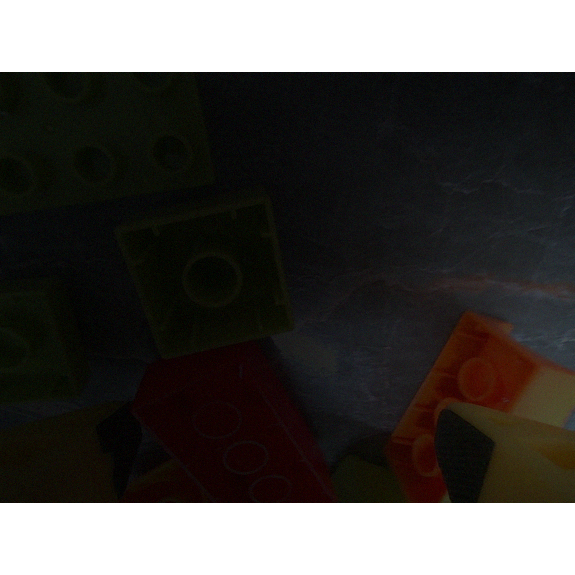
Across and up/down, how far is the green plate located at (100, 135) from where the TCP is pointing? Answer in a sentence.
Lining the jaws up with the green plate located at (100, 135) requires a translation of 4.0 cm left and 6.9 cm up.
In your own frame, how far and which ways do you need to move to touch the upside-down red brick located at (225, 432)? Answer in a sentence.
The gripper-frame move from the fingertips to the upside-down red brick located at (225, 432) is 1.6 cm left, 0.2 cm down and 0.3 cm back.
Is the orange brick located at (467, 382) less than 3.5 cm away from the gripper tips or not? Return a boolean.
False
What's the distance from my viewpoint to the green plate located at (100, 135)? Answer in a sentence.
The camera is separated from the green plate located at (100, 135) by 7.4 cm.
